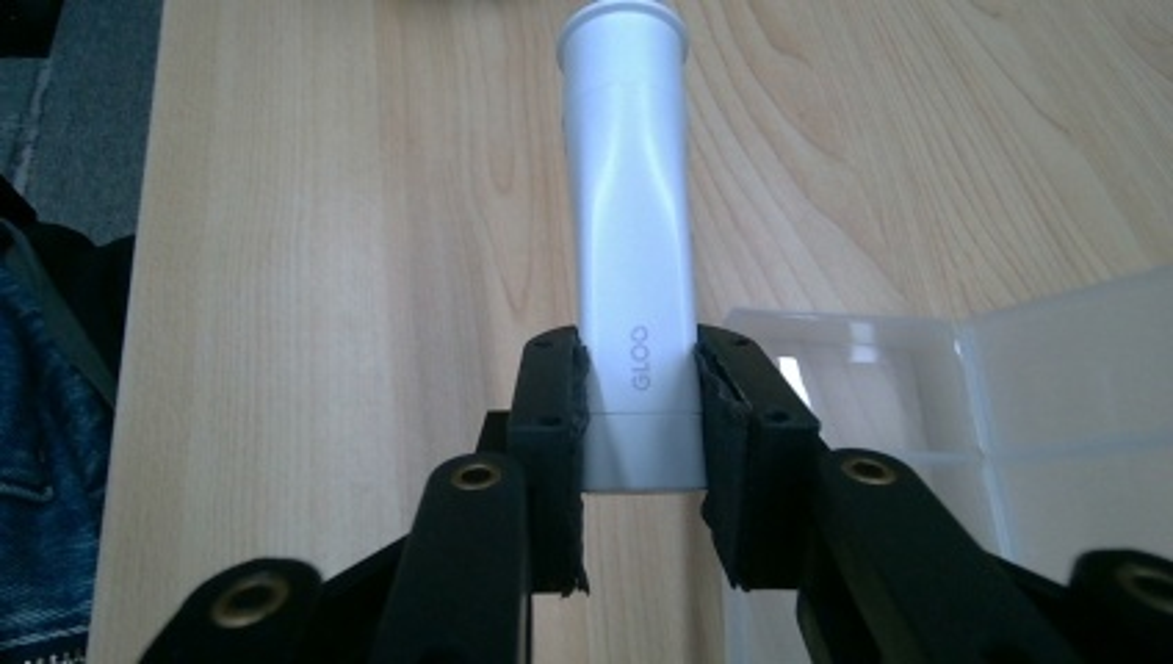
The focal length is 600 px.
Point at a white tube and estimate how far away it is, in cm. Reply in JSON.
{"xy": [623, 40], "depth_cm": 11.4}
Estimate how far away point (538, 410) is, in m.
0.077
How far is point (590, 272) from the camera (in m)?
0.102
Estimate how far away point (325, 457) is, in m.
0.179
